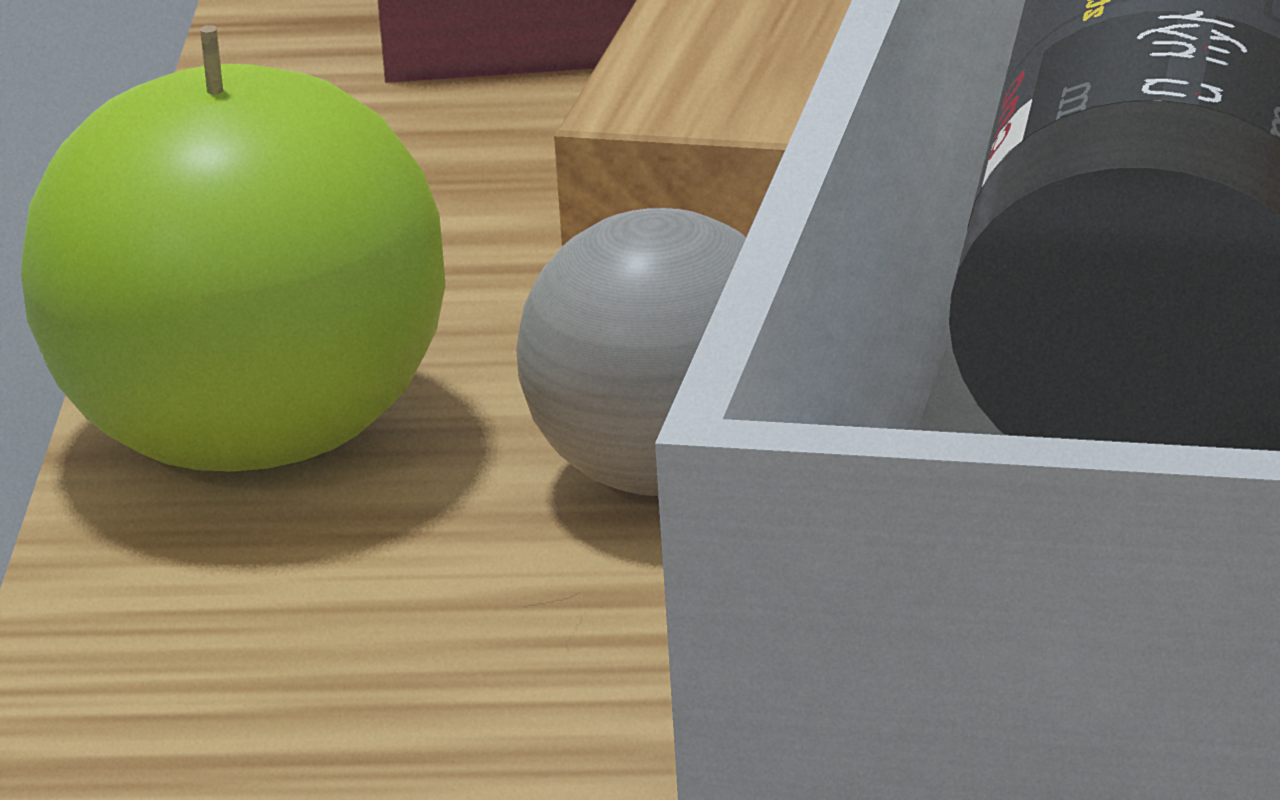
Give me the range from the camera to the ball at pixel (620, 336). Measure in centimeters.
Roughly 72.2 cm from the viewpoint.
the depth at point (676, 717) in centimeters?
Estimated at 62.6 cm.
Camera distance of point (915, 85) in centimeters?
It's about 73.6 cm away.
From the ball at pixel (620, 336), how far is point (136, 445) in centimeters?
About 7.8 cm, straight-line.
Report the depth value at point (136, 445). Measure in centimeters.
Roughly 74.6 cm from the viewpoint.
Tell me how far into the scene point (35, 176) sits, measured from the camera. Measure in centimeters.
Depth: 86.0 cm.
